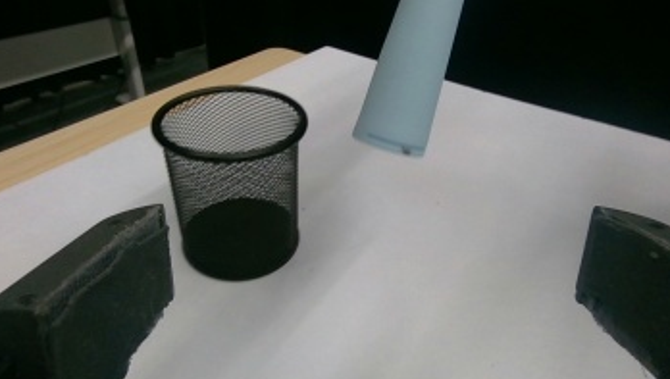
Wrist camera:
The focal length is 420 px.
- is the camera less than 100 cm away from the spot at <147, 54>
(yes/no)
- No
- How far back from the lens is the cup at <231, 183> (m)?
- The camera is 0.228 m from the cup at <231, 183>.
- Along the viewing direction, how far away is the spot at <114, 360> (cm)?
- Close to 6.4 cm.
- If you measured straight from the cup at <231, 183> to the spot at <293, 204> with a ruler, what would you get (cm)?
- 5.5 cm
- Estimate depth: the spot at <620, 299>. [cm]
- It's about 8.1 cm away.
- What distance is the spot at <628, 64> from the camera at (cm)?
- Roughly 81.1 cm.
